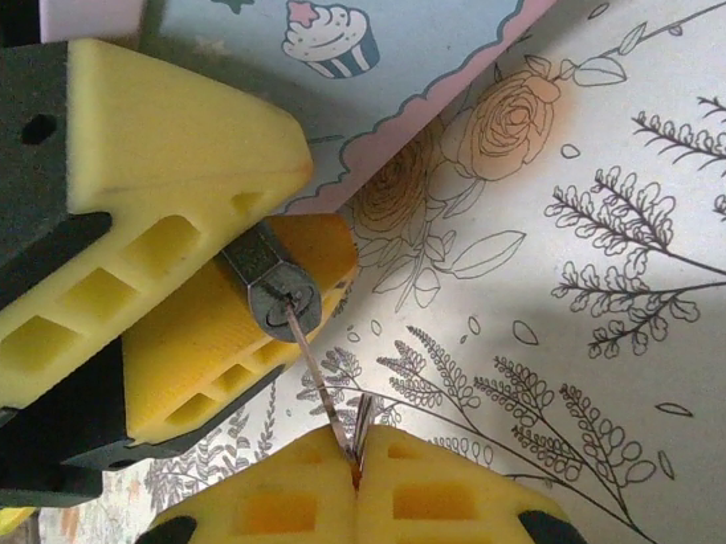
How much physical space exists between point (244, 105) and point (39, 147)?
0.03 meters

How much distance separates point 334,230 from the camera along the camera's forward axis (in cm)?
11.7

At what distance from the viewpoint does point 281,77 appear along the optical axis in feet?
0.31

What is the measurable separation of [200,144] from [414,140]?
8.0 cm

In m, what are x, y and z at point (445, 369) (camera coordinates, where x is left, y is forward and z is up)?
(-0.018, 0.116, -0.022)

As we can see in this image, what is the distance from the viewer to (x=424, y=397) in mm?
120

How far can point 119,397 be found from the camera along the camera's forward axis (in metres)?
0.11

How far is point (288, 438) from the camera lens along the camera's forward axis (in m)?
0.16

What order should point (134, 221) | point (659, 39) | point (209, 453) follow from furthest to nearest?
point (209, 453) > point (659, 39) > point (134, 221)

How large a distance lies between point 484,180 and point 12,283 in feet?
0.31

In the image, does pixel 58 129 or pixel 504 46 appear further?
pixel 504 46

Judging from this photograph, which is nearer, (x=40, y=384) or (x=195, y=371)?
(x=40, y=384)

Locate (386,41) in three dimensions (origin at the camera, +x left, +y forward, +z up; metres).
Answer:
(-0.004, 0.091, 0.041)

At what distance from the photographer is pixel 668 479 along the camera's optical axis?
0.08 meters

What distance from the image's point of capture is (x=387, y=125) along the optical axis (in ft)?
0.36

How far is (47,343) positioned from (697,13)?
0.12 m

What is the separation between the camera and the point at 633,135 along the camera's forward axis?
9.2 centimetres
